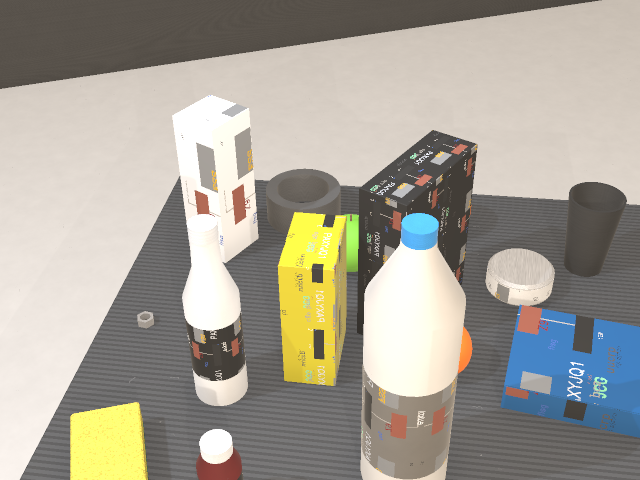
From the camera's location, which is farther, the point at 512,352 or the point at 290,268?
the point at 512,352

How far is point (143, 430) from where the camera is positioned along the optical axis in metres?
0.89

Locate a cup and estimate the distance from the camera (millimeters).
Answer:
(591, 226), 1049 millimeters

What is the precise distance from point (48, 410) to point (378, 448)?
60.93 inches

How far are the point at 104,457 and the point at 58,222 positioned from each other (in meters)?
2.09

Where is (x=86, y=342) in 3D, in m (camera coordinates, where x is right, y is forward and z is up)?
(-0.654, 2.323, -0.287)

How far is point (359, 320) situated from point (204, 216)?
273mm

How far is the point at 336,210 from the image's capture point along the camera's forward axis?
1.20 m

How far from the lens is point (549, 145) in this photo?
3.16 m

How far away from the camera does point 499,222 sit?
3.968ft

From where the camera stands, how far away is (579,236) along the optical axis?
1069 millimetres

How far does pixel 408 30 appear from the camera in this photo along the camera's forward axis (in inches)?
160.74

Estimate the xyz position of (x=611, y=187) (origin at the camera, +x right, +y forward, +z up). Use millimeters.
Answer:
(379, 1077, 68)

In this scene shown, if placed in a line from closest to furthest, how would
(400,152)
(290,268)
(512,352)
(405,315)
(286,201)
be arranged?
1. (405,315)
2. (290,268)
3. (512,352)
4. (286,201)
5. (400,152)

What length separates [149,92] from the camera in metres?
3.58

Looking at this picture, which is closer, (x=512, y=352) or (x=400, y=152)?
(x=512, y=352)

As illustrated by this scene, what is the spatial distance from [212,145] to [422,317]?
448 mm

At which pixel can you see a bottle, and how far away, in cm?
(213, 318), 85.4 cm

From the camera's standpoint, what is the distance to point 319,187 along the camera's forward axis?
1237mm
